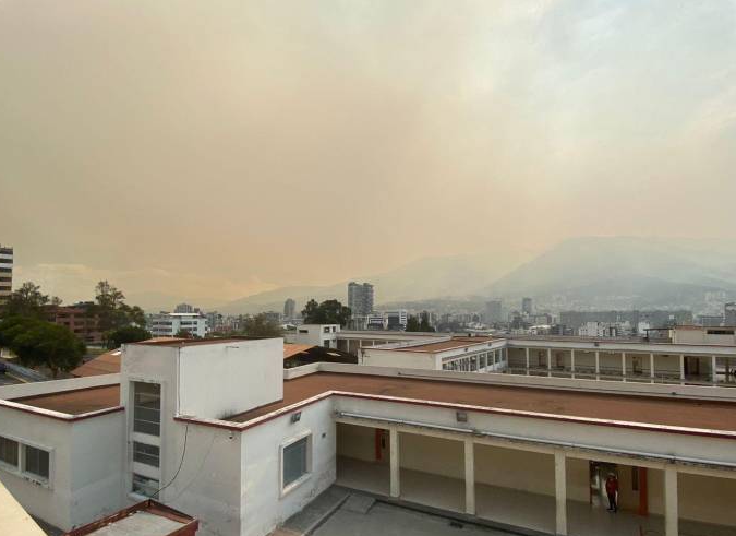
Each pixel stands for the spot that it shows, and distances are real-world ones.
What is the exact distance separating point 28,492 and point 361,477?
11.3 m

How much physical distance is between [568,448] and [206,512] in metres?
10.6

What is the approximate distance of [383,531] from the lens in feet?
42.2

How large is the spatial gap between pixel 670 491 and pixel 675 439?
139 cm

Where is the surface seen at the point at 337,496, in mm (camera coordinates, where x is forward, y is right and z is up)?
(14829, -1078, -8087)

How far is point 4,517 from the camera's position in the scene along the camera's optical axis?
256 centimetres

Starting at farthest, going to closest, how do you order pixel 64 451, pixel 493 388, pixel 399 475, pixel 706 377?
pixel 706 377 > pixel 493 388 > pixel 399 475 > pixel 64 451

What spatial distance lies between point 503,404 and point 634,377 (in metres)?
30.4

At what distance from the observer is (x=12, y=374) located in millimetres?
41928

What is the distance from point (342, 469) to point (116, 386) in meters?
12.2

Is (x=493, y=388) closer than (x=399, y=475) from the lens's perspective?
No

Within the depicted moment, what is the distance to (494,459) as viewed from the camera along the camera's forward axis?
1572cm

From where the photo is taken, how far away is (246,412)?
14999 millimetres

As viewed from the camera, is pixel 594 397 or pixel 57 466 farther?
pixel 594 397

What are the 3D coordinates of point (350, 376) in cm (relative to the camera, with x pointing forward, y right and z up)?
(2359, -96, -604)

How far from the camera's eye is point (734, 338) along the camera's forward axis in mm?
38338

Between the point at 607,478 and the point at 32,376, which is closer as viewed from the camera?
the point at 607,478

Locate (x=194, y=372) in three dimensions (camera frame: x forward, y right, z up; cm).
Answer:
(1346, -547, -334)

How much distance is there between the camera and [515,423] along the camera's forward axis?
1311cm

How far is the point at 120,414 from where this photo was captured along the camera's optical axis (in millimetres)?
14133

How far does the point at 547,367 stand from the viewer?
43.4 meters

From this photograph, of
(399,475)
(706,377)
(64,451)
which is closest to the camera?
(64,451)

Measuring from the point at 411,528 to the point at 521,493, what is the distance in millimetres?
4608
